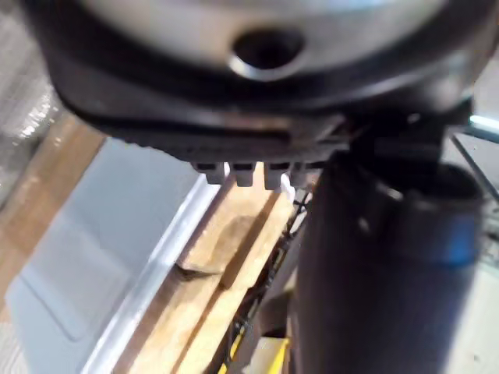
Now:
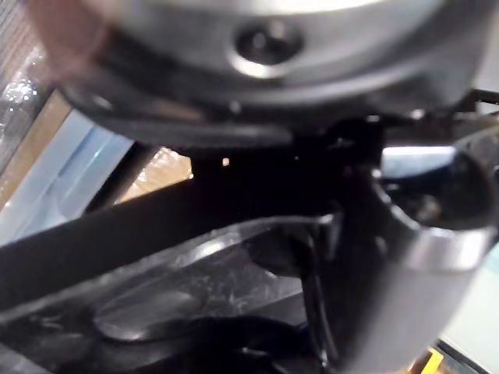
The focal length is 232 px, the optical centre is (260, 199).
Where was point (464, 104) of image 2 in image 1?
on the gripper
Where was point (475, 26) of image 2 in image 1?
on the gripper
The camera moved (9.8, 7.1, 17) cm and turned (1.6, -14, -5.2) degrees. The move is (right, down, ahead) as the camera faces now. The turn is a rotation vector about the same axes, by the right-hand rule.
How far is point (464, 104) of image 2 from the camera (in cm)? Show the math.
Match in image 1: it moves with the camera, so can't triangulate
Depth ≈ 5.9 cm
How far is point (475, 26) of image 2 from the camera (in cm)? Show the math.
Match in image 1: it moves with the camera, so can't triangulate
Depth ≈ 4.4 cm
